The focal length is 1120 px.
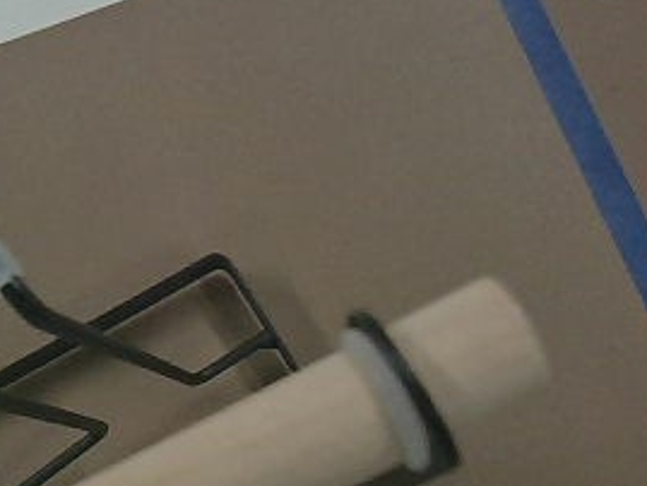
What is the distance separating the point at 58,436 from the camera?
0.974ft

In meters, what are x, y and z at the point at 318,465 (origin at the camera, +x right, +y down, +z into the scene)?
(-0.001, 0.024, 0.120)

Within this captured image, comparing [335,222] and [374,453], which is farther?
[335,222]

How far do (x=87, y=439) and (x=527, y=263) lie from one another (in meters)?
0.128

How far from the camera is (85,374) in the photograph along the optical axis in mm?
300

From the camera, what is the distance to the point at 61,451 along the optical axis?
0.970 ft

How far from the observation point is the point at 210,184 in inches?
12.50

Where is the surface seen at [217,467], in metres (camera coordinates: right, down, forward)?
(-0.011, 0.024, 0.119)

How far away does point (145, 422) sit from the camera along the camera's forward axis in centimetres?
29.7

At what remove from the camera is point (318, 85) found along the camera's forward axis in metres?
0.326

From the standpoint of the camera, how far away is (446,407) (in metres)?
0.120

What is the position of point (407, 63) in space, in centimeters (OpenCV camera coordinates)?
(2.4, -5.1, 32.9)

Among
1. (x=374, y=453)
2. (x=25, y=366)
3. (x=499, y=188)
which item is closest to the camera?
(x=374, y=453)

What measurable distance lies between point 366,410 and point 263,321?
179 millimetres

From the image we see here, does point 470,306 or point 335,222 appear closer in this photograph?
point 470,306

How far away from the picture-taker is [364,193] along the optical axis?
318 mm

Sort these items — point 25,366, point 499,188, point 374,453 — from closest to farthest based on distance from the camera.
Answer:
point 374,453 < point 25,366 < point 499,188

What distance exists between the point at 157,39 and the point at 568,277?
0.442 ft

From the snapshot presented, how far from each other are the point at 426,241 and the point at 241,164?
2.20 inches

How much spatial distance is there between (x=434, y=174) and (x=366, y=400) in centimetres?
20.4

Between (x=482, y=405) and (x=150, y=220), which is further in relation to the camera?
(x=150, y=220)

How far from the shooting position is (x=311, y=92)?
32.5cm
